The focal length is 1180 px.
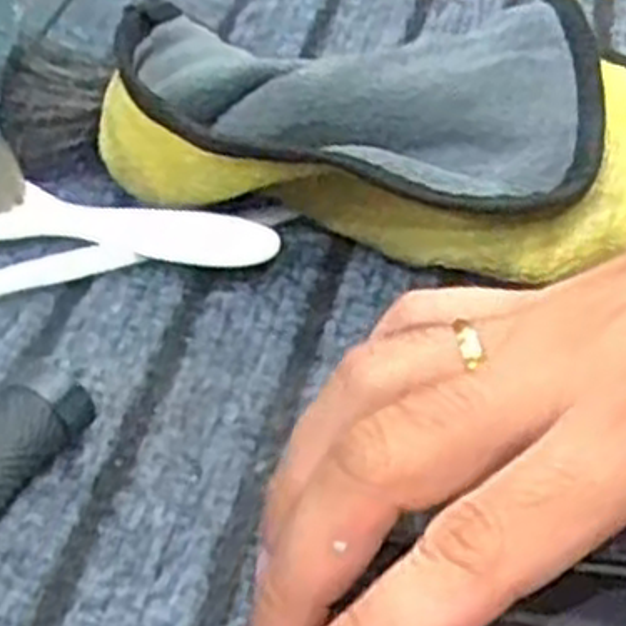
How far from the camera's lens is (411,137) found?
0.335m

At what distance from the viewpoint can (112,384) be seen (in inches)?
12.43

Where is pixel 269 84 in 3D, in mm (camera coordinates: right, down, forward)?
(-13, -67, 343)

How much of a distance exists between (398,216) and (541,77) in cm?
6.1

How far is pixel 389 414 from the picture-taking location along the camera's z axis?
23.3 centimetres

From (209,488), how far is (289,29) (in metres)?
0.213

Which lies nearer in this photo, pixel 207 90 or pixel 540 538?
pixel 540 538

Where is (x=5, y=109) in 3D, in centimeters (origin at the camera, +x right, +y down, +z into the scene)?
(-9.5, -6.3, 37.2)

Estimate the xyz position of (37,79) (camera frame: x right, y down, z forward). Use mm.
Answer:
(-87, -74, 380)

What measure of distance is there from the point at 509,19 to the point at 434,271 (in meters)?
0.087

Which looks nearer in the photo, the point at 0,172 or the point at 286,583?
the point at 286,583

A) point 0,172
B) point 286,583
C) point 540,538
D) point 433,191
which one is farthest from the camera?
point 0,172

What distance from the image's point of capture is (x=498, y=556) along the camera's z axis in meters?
0.211

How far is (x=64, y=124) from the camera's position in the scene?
373mm

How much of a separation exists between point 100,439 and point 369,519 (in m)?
0.097

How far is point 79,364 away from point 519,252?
0.123 m

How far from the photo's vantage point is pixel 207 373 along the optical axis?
12.46 inches

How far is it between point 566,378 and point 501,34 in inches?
6.08

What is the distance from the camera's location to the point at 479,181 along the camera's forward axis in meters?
0.326

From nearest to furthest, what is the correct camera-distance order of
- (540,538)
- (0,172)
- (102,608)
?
1. (540,538)
2. (102,608)
3. (0,172)

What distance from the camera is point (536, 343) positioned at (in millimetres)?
241

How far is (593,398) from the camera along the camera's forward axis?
0.223 metres

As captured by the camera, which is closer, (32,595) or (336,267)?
(32,595)
